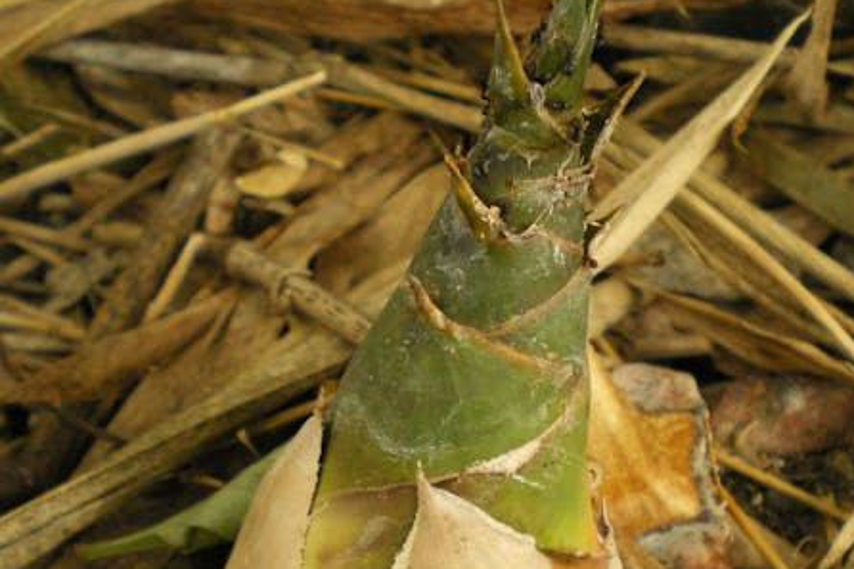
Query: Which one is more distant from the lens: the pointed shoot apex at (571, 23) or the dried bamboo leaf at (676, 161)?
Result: the dried bamboo leaf
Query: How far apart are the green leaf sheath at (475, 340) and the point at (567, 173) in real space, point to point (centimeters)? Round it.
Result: roughly 3 centimeters
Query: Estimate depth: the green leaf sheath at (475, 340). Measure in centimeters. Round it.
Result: roughly 31 centimeters
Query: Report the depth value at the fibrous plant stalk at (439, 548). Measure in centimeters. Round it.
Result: roughly 31 centimeters
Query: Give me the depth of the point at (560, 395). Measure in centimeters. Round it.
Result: roughly 32 centimeters
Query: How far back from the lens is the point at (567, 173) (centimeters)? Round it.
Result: roughly 30 centimeters
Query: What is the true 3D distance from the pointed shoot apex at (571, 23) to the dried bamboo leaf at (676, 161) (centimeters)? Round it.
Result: roughly 14 centimeters
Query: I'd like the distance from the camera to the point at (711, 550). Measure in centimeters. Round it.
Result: roughly 42 centimeters
